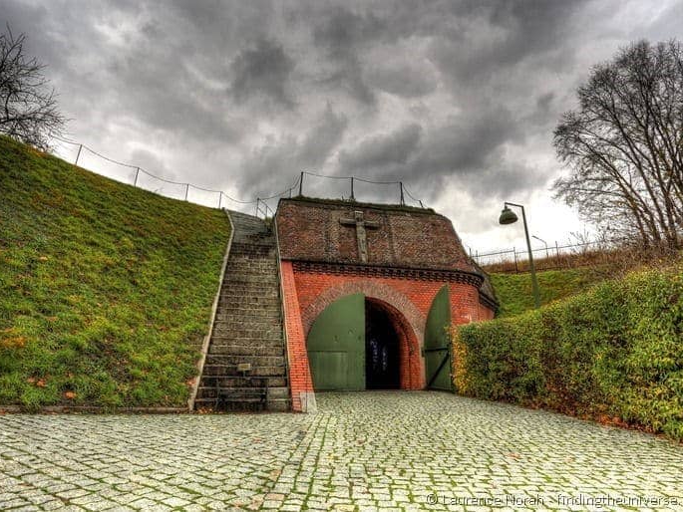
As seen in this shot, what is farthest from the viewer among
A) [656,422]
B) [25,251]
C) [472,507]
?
[25,251]

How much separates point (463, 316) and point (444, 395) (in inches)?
155

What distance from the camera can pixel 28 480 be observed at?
117 inches

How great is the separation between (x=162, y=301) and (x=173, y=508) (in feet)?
27.7

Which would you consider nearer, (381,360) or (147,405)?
(147,405)

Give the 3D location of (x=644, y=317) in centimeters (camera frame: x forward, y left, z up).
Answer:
(582, -470, -95)

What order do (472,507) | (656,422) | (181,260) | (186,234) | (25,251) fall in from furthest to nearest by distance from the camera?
1. (186,234)
2. (181,260)
3. (25,251)
4. (656,422)
5. (472,507)

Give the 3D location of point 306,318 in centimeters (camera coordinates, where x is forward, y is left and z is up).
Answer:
(1340, 125, -223)

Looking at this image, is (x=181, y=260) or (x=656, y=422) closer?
(x=656, y=422)

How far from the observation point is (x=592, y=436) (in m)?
5.51

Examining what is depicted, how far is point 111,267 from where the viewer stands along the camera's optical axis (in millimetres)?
10554

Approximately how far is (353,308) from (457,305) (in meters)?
4.28

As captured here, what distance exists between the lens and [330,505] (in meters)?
2.84

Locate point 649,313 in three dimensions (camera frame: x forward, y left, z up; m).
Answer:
(5.74, -4.71, -0.88)

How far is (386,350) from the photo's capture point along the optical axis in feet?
65.7

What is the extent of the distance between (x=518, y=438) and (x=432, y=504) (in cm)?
320

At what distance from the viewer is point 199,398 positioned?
746 centimetres

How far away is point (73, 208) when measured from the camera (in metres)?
12.7

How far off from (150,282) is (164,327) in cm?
223

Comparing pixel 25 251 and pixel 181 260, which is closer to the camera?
pixel 25 251

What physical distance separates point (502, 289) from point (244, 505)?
71.8ft

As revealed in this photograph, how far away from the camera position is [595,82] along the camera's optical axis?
1653 cm

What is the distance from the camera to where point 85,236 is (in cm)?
1138
